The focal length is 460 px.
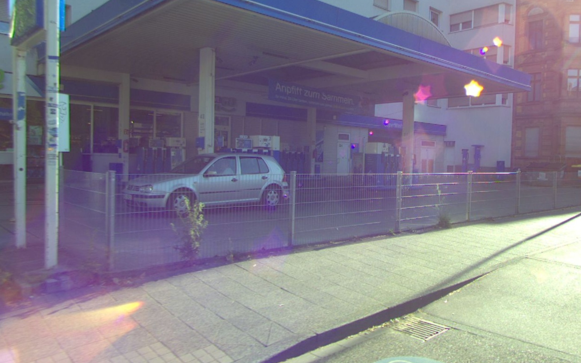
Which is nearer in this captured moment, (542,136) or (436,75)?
(436,75)

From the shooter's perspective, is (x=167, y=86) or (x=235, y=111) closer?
(x=167, y=86)

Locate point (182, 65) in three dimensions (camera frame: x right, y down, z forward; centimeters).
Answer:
(-389, -405, 1688)

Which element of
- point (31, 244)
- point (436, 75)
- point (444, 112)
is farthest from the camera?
point (444, 112)

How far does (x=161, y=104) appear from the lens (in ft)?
66.2

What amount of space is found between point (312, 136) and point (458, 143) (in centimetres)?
1487

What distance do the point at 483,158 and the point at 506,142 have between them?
1.92 metres

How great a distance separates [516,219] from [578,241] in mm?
2267

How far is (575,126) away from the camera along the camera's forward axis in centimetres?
2959

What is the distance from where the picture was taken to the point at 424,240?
7.41 m

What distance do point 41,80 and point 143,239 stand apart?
508 inches

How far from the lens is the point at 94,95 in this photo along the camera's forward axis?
18.4 metres

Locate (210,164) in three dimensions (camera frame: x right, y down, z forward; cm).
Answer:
(-200, -41, 1176)

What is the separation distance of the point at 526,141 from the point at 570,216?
923 inches

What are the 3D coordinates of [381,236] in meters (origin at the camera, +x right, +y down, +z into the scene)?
(1.50, 0.86, 7.52)

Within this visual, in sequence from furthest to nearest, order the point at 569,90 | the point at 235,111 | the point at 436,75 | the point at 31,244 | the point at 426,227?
the point at 569,90, the point at 235,111, the point at 436,75, the point at 426,227, the point at 31,244

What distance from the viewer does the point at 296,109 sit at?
82.3 feet

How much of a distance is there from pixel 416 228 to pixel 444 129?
2856cm

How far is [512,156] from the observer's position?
107 feet

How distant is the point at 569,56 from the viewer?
29.1 meters

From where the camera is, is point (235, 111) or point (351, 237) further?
point (235, 111)

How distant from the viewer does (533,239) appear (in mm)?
7890

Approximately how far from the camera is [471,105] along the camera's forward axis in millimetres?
33519
